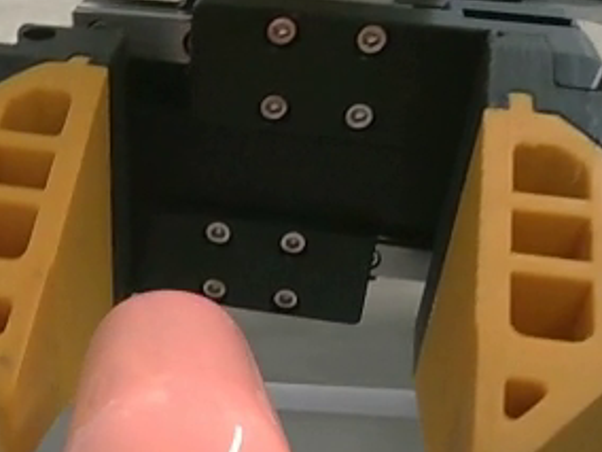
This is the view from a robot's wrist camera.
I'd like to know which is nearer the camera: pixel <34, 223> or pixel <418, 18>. pixel <34, 223>
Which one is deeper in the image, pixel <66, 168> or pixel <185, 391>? pixel <66, 168>
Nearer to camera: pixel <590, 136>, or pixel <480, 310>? pixel <480, 310>
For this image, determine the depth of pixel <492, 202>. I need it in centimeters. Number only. 12.5
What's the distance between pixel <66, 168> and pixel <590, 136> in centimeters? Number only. 7.9
